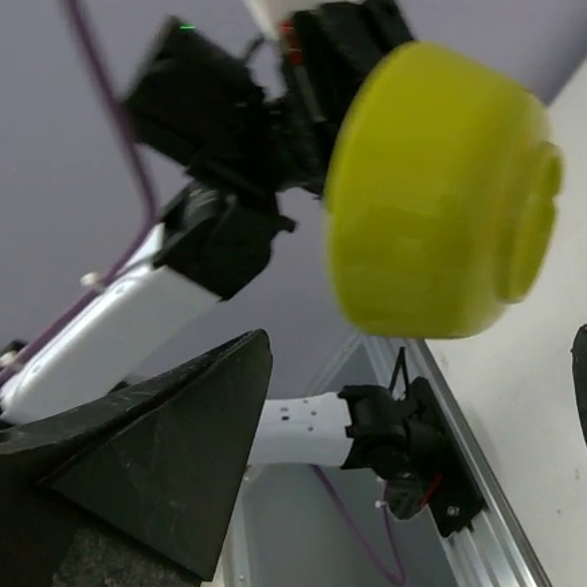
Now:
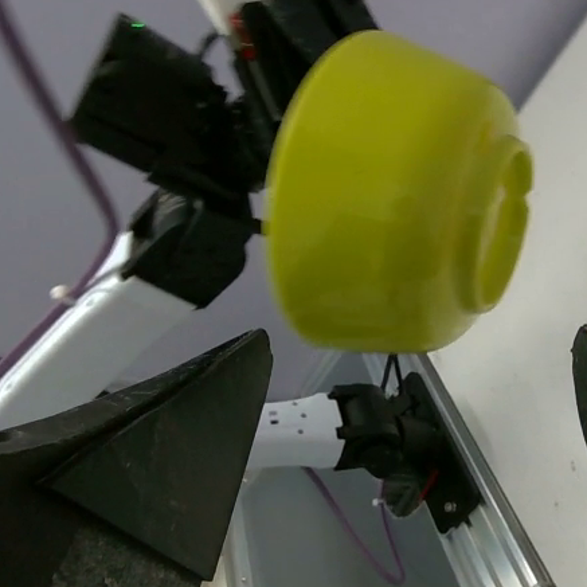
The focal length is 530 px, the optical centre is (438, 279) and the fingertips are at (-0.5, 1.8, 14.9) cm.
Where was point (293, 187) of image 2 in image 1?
[354, 181]
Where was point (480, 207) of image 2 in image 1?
[518, 205]
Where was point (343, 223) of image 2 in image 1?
[395, 217]
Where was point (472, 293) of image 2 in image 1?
[508, 282]
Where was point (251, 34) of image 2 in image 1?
[300, 40]
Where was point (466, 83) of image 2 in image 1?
[508, 93]
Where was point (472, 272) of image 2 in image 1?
[509, 262]
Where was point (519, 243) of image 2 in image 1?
[547, 240]
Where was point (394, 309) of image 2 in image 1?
[435, 297]
